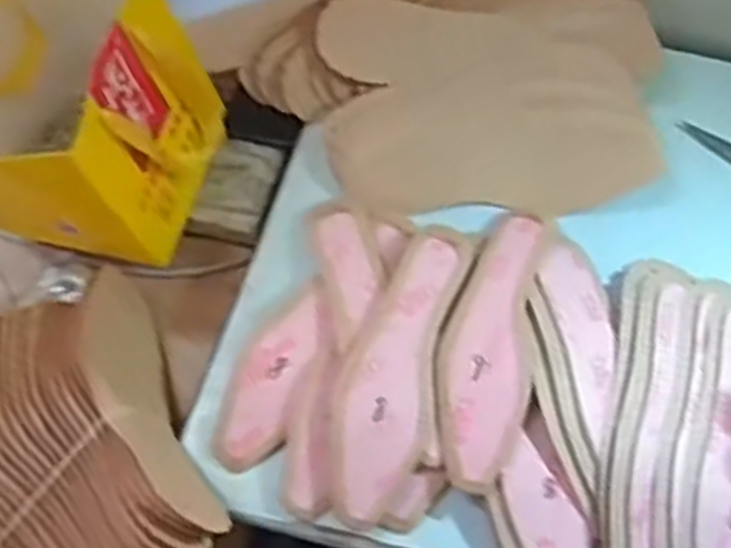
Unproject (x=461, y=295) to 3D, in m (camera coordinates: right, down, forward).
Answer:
(0.081, 0.018, 0.722)

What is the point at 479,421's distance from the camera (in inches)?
25.85

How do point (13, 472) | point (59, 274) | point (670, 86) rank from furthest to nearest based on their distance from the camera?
point (59, 274) > point (670, 86) > point (13, 472)

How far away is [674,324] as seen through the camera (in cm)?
68.3

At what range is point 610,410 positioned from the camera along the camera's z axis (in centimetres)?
64.4

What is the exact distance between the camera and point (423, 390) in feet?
2.228

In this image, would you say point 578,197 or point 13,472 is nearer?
point 13,472

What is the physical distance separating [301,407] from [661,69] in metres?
0.437

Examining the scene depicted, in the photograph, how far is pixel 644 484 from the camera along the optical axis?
629mm

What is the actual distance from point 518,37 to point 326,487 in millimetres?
419

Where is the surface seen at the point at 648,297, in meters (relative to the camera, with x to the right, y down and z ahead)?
(0.236, 0.020, 0.699)

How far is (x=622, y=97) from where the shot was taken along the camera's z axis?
755 mm

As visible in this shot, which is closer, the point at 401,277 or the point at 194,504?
the point at 194,504

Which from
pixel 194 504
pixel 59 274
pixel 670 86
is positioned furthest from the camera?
pixel 59 274

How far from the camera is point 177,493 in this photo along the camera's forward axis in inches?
24.42

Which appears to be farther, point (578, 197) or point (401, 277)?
point (578, 197)

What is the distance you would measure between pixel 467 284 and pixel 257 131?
0.865ft

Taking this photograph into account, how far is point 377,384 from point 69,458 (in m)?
0.231

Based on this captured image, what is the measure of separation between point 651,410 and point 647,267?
129 mm

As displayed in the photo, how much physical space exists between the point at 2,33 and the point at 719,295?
641 millimetres

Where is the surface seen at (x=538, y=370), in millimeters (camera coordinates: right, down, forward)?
(134, 75, 664)

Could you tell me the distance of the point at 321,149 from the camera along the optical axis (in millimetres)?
791

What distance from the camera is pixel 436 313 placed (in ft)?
2.325
